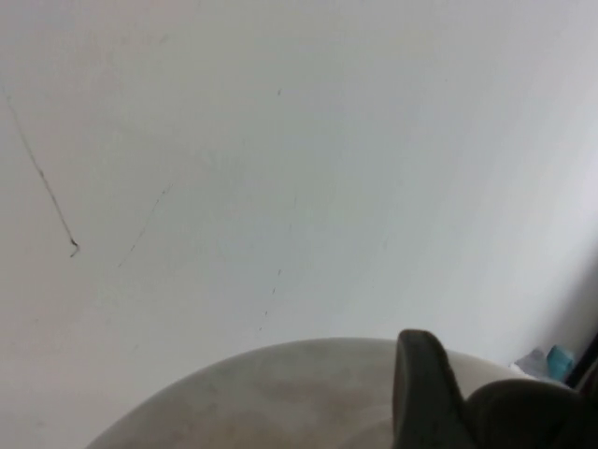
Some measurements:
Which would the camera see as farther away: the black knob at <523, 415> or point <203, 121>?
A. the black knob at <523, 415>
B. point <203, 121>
B.
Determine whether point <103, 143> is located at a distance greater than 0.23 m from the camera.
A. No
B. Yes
B.
